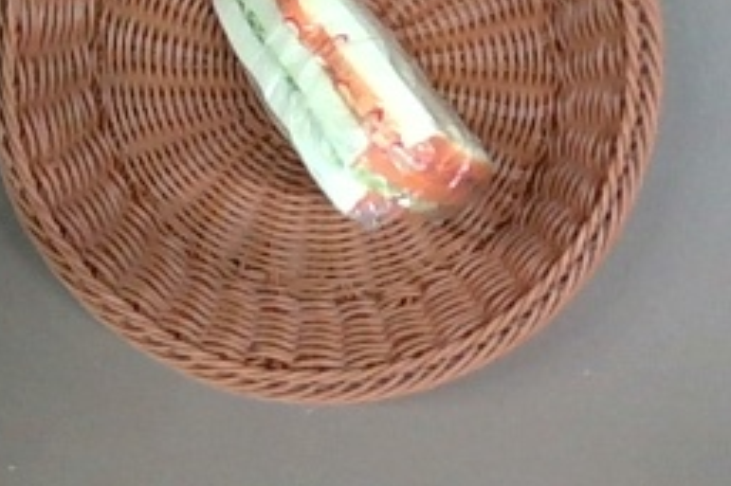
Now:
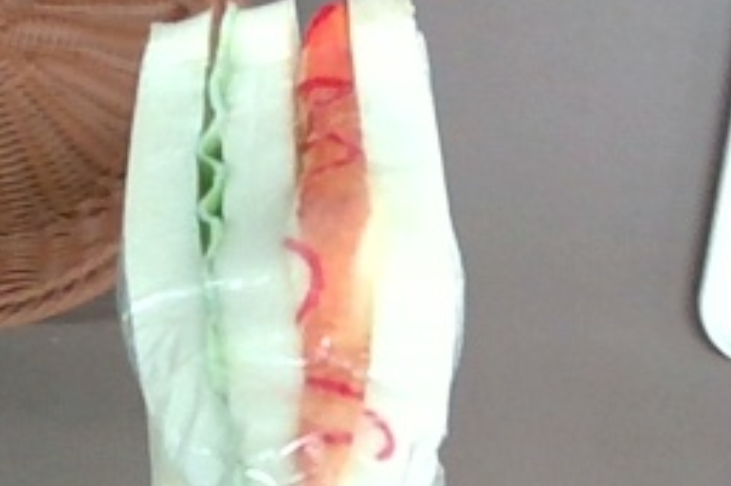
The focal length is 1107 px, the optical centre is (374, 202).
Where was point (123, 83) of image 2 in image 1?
[470, 177]
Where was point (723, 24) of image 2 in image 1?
out of view
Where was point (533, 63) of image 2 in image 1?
out of view
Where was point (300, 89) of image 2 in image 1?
moved
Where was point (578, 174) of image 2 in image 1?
out of view
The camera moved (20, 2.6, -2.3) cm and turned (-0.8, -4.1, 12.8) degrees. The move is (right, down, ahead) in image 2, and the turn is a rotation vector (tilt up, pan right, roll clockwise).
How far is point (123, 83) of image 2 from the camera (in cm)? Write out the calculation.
Match in image 1: (470, 177)
Lens distortion: small
Without the rotation = (470, 177) rotated by (0.8, 4.1, -12.8) degrees = (540, 132)
Shift in x = 540 − 123 = 417 px
Pixels from centre = 540 − 374 = 166 px
Depth = (focal length × move right − pixels from centre × move ahead) ÷ shift = (1107 × 20 − 166 × (-2.3)) ÷ 417 = (22140 − (-381.8)) ÷ 417 = 22521.8 ÷ 417 = 54.0 cm
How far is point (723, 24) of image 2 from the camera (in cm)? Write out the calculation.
Match in image 1: out of view, so can't triangulate
Depth by eye ≈ 53.3 cm
